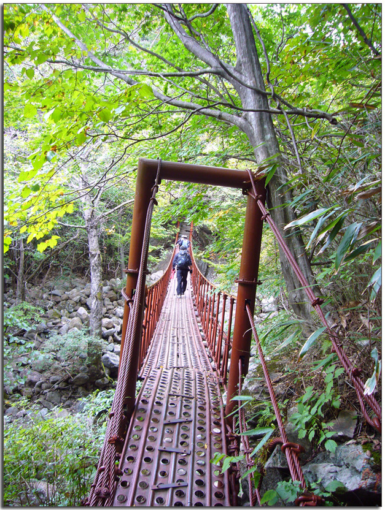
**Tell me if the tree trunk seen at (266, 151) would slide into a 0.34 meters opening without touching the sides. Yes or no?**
yes

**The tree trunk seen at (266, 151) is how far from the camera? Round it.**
3.6 meters from the camera.

